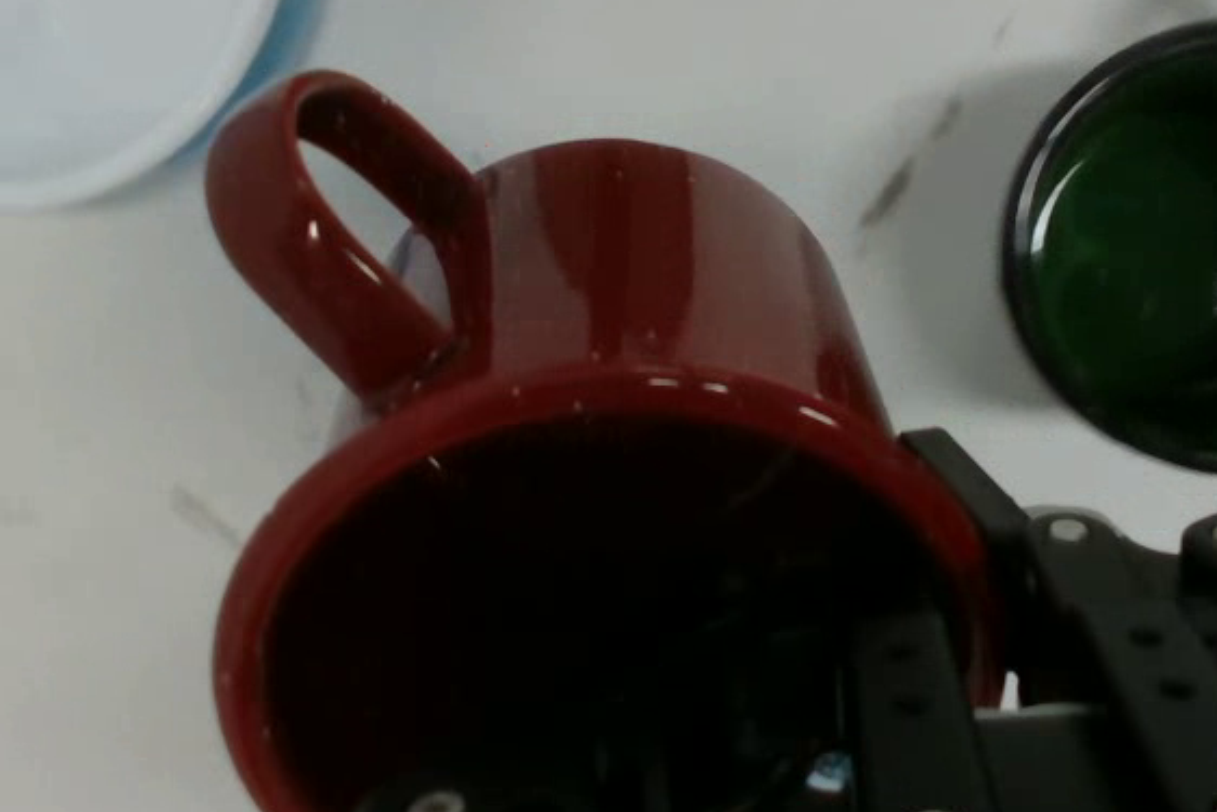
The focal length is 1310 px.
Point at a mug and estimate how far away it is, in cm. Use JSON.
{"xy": [1196, 252], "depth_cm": 32.6}
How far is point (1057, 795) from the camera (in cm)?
10.8
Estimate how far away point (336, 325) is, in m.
0.15
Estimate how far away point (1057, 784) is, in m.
0.11
